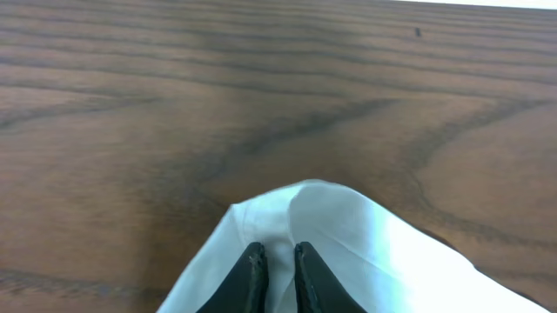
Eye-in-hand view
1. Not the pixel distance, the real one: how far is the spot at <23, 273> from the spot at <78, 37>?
3.9 inches
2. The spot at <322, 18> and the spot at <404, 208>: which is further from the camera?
the spot at <322, 18>
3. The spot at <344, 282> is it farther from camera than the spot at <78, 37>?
no
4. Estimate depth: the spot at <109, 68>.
4.9 inches
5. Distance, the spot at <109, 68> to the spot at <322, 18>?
4.2 inches
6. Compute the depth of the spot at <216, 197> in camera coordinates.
4.4 inches
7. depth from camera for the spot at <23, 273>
3.7 inches
